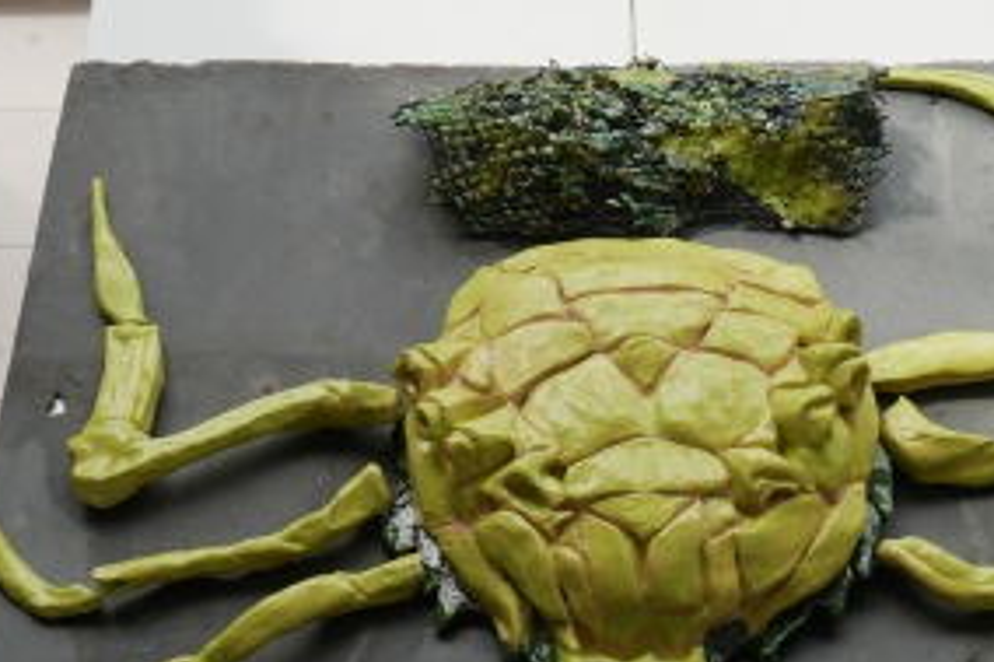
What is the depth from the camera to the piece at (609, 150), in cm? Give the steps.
Opposite edges: (394, 121), (883, 112)
Real size parallel to the image plane ≈ 23.6 cm
Size in the image = √((883 − 394)² + (121 − 112)²) = 489 px
Focal length ≈ 2290 px
Distance from the camera = focal length × real size ÷ size in the image = 2290 × 23.6 ÷ 489 = 110.5 cm
